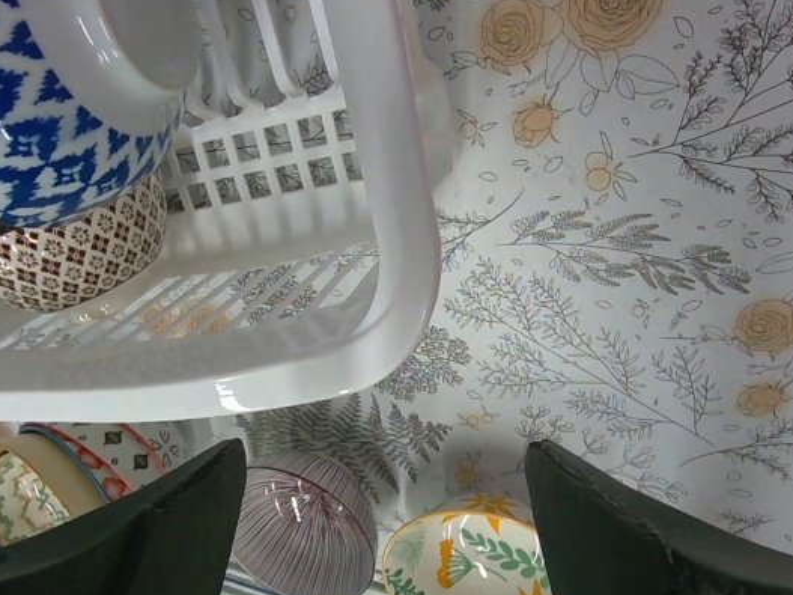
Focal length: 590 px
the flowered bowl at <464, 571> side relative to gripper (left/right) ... Right
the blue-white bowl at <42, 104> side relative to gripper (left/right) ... Left
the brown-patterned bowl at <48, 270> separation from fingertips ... 0.20 m
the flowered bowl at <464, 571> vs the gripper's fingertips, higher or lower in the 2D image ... Lower
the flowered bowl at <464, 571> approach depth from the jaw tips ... 0.06 m
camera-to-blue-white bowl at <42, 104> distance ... 0.15 m
